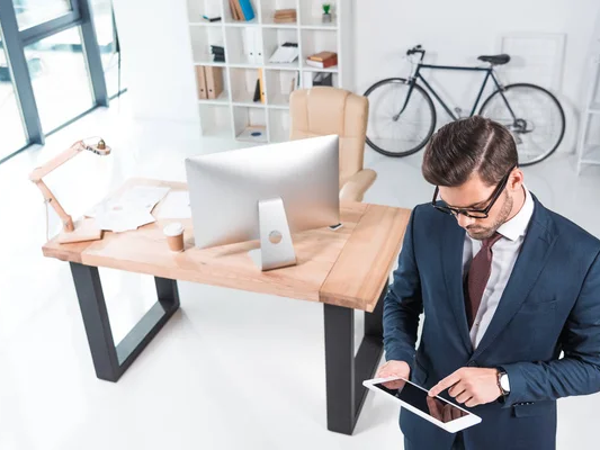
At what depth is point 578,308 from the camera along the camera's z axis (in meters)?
1.52

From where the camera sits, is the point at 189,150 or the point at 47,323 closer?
the point at 47,323

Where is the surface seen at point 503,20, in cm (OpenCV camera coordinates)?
(153, -154, 510)

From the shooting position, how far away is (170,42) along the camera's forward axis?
242 inches

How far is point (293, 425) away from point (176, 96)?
164 inches

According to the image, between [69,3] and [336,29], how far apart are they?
9.13ft

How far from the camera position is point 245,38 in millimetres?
5724

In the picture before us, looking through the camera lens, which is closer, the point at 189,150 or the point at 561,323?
the point at 561,323

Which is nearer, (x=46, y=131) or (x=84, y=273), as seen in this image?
(x=84, y=273)

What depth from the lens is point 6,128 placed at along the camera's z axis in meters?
5.93

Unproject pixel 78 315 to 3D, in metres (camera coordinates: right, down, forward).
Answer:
(-1.22, 0.50, 3.77)

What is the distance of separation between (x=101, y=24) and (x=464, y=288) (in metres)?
6.32

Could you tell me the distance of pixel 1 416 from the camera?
10.2ft

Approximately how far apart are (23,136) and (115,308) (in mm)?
2860

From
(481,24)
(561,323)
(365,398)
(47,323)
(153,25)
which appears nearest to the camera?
(561,323)

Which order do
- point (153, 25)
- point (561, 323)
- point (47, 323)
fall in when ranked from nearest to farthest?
1. point (561, 323)
2. point (47, 323)
3. point (153, 25)

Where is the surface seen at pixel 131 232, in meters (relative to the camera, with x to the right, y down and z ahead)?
(-0.74, 0.03, 3.01)

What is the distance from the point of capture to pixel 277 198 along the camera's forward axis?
262 cm

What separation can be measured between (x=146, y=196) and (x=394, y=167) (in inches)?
99.9

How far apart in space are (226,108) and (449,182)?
5022 millimetres

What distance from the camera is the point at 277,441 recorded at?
290cm

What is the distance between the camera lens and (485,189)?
56.0 inches

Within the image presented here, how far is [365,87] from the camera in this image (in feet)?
18.6
